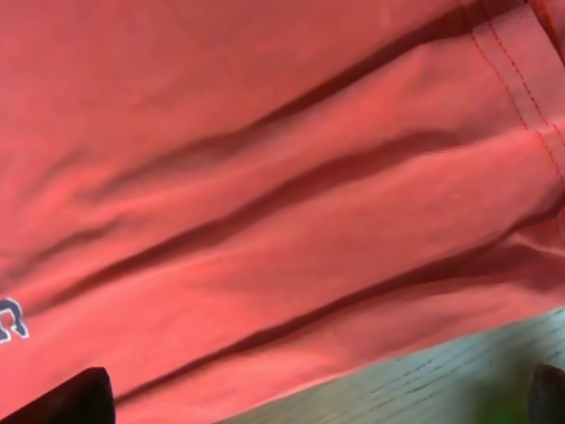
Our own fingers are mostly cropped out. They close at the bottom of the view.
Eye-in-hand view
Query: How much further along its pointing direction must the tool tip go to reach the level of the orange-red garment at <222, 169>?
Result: ~15 centimetres
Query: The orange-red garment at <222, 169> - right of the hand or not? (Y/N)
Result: N
